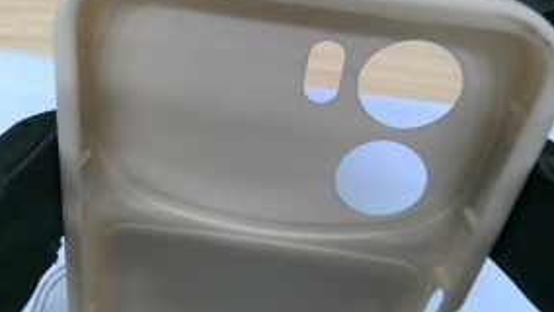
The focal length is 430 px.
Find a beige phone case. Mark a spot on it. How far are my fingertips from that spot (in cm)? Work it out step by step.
Where the fingertips would meet: at (255, 120), depth ≈ 11.2 cm
Beige phone case: at (248, 155), depth ≈ 7.9 cm
Forward = object depth - fingertip depth = 7.9 - 11.2 = -3.3 cm
Right of the fingertips ≈ -0.4 cm
Down from the fingertips ≈ 0.5 cm
Total distance = √(forward² + right² + down²) = √((-3.3)² + (-0.4)² + 0.5²) = 3.4 cm
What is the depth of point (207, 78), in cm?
7.3
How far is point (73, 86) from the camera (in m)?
0.069
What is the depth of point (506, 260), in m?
0.078
